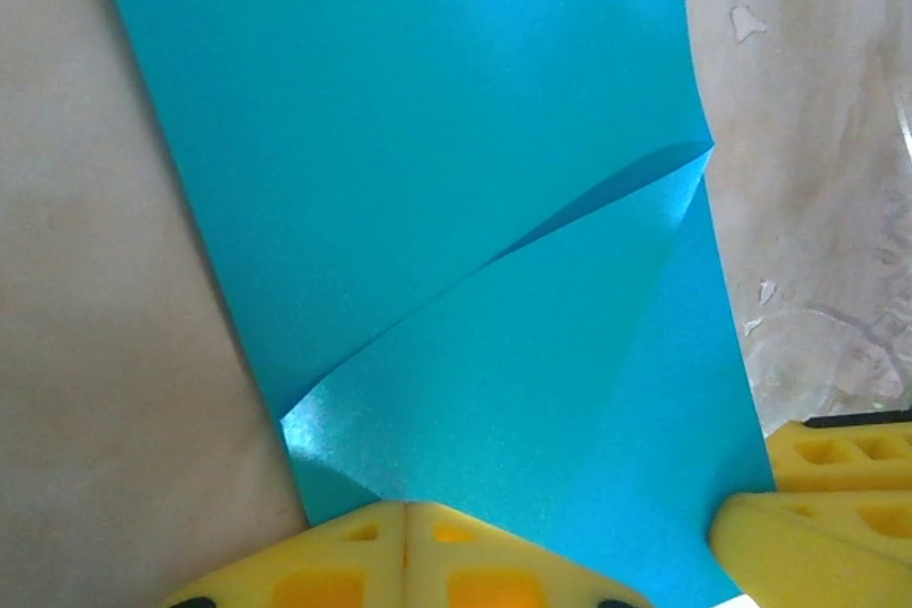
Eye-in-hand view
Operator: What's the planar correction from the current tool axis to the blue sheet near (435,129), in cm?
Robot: 0.4 cm right, 5.7 cm up
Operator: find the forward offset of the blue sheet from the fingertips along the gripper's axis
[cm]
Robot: around 1.5 cm
